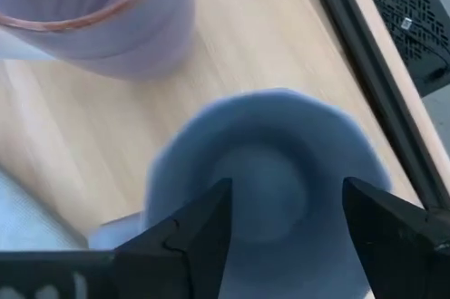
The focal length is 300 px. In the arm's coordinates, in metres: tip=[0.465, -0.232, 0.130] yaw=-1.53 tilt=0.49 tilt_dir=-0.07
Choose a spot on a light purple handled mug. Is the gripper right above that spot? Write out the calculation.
Light purple handled mug: at (107, 21)
Where the gripper would land: (268, 182)
Error right in the image ~ -0.066 m
Error up in the image ~ 0.059 m
Image right, in the arm's axes = (cos(yaw), sin(yaw)) = (cos(-1.53), sin(-1.53)) = (0.041, -0.999)
Image up, in the arm's axes = (-sin(yaw), cos(yaw)) = (0.999, 0.041)
Move = error right * image right + error up * image up = -0.066 * (0.041, -0.999) + 0.059 * (0.999, 0.041) = (0.056, 0.068) m
Target = tip + move = (0.465, -0.232) + (0.056, 0.068) = (0.521, -0.164) m
Distance to move = sqrt(0.056**2 + 0.068**2) = 0.088 m
Lined up (within 0.02 m)? 0.088 >= 0.02, so no
